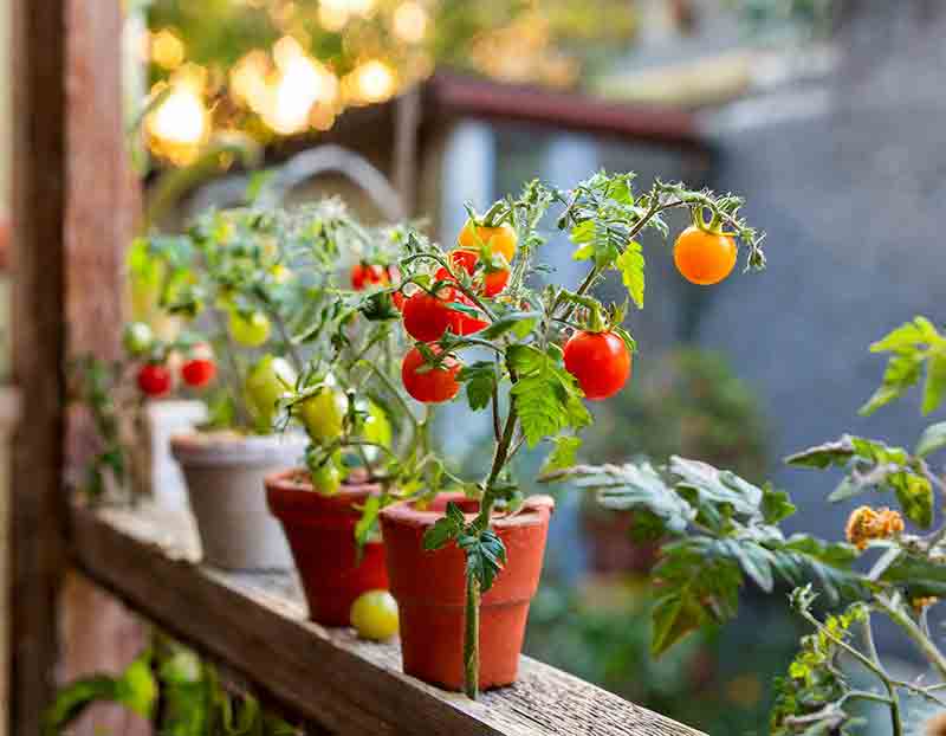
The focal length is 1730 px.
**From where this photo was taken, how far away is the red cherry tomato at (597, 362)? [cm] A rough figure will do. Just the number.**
90

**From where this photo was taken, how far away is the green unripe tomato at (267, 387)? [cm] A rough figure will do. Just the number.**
125

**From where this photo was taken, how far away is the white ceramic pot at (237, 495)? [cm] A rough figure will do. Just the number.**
134

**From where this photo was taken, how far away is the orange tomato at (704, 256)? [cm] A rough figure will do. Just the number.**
90

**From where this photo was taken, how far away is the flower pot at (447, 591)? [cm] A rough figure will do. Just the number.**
101

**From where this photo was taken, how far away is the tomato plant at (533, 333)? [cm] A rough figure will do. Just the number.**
91

